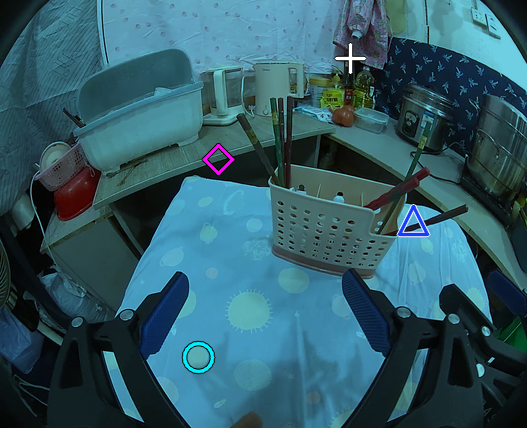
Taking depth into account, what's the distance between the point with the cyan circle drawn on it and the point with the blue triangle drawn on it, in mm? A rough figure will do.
474
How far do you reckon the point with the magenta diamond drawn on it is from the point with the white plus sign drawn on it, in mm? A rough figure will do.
994
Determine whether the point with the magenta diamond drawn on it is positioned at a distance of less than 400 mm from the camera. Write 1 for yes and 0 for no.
0
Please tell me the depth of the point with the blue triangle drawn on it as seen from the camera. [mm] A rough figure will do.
354
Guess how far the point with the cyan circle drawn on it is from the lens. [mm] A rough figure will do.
214
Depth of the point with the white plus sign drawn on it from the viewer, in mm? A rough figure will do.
805
